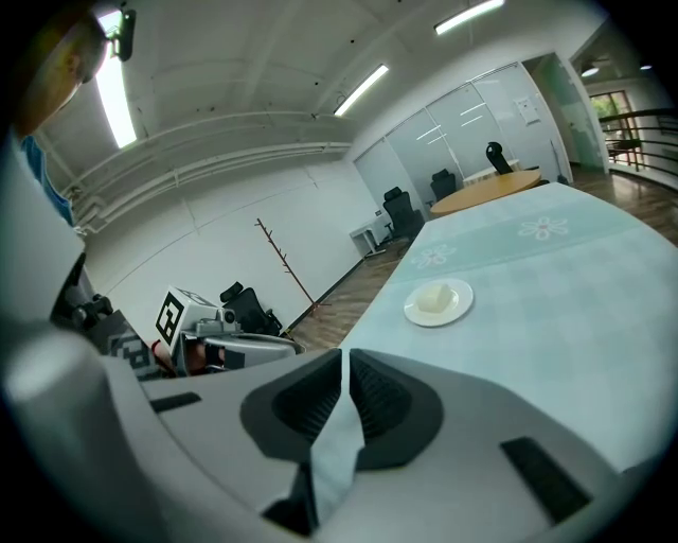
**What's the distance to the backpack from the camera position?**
Not in frame.

**Depth of the spot at pixel (434,189) from the viewer?**
About 258cm.

**Which of these is closer to the viewer: the spot at pixel (425,138) or the spot at pixel (206,293)?**
The spot at pixel (206,293).

